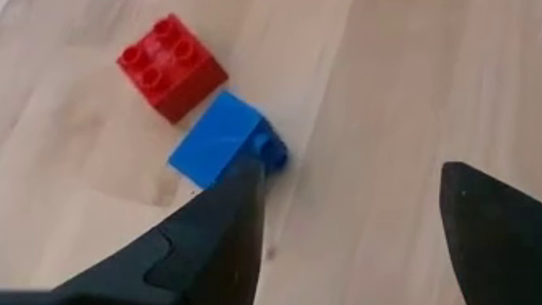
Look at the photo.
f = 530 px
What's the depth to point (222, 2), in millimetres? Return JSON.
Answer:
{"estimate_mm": 239}
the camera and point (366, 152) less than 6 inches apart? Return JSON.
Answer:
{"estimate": false}
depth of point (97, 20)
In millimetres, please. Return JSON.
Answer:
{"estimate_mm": 259}
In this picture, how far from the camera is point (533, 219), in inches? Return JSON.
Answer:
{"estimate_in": 3.0}
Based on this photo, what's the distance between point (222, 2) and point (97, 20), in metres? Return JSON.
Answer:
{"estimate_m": 0.066}
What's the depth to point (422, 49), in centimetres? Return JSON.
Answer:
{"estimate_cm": 20.0}
